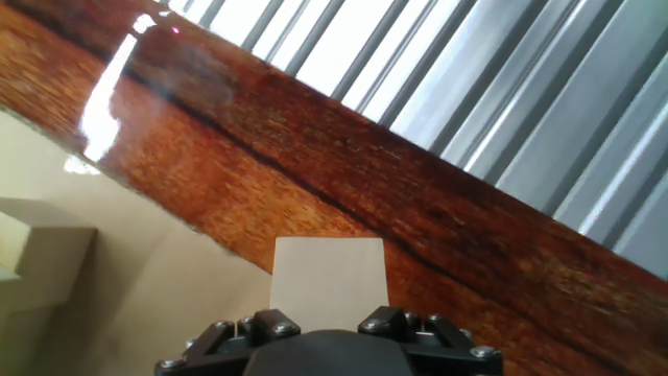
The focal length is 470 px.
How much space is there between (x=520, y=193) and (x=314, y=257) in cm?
15.3

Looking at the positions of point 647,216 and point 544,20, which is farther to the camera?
point 544,20

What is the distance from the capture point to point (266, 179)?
0.341m

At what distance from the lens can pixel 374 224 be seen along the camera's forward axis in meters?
0.323

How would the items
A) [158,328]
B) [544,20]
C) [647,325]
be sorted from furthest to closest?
[158,328] > [544,20] > [647,325]

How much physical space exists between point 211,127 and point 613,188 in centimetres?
27.6

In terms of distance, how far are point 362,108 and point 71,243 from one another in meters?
0.230

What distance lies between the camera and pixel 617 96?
0.984 feet

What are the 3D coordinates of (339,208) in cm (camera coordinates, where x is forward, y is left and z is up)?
(32.9, -0.2, -1.7)

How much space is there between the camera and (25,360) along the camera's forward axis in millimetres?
358

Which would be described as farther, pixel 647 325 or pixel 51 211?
pixel 51 211

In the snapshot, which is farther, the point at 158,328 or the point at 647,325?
the point at 158,328

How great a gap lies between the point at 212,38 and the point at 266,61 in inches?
1.88

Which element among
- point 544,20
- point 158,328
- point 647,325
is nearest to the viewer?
point 647,325

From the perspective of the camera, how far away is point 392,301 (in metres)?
0.315

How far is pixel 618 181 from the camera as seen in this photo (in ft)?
0.968

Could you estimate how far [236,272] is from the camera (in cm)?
33.6

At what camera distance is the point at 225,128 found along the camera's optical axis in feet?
1.152

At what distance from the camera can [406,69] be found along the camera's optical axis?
32.9 centimetres

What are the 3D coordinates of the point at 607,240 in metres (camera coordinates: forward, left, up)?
(0.293, -0.167, -0.035)

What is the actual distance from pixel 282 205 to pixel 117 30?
196mm

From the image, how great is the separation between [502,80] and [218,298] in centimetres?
24.6

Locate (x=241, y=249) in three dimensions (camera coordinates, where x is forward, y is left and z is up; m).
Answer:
(0.341, 0.069, -0.047)
